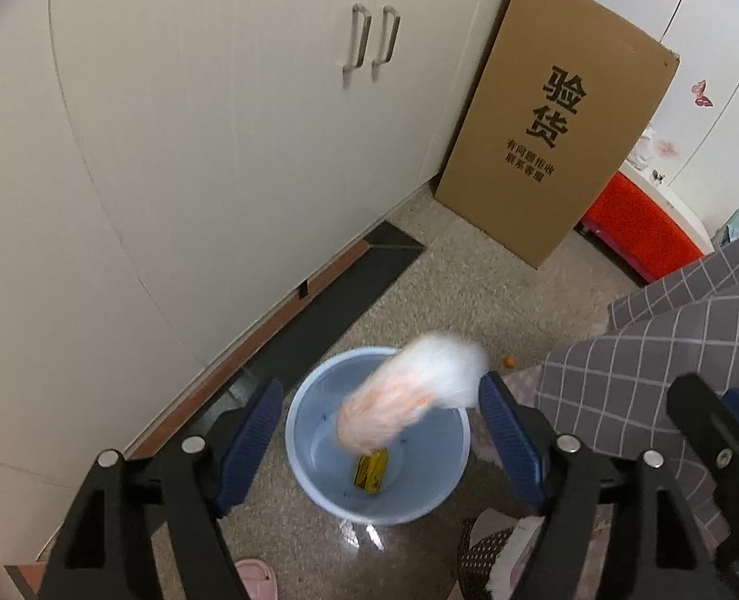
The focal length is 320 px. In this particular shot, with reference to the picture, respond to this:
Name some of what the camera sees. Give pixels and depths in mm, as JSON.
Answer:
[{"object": "light blue bin", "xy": [319, 490], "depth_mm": 347}, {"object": "yellow packet", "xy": [371, 473], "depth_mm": 534}, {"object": "red box", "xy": [639, 228], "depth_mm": 916}, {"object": "tall cardboard box", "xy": [560, 118], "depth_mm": 624}]

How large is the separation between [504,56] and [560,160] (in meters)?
0.319

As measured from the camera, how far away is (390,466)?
570mm

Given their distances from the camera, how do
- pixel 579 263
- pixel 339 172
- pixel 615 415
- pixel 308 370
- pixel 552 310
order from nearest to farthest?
pixel 615 415 < pixel 339 172 < pixel 308 370 < pixel 552 310 < pixel 579 263

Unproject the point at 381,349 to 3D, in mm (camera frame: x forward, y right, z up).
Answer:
(462, 18, -72)

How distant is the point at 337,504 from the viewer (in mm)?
356

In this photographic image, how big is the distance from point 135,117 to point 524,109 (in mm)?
848

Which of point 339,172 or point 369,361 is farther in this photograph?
point 339,172

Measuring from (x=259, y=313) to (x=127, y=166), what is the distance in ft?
1.441

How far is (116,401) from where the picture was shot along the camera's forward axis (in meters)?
0.369

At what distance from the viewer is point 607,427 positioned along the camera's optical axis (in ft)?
0.756

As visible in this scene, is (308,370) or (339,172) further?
(308,370)

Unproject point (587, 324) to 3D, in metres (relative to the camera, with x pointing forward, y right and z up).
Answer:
(0.891, 0.720, -0.083)

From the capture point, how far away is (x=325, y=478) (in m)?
0.536

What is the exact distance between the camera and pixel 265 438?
94 mm

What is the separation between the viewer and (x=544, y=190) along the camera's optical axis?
79.1cm

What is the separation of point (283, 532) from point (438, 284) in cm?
71.9

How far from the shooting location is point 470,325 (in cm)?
81.7
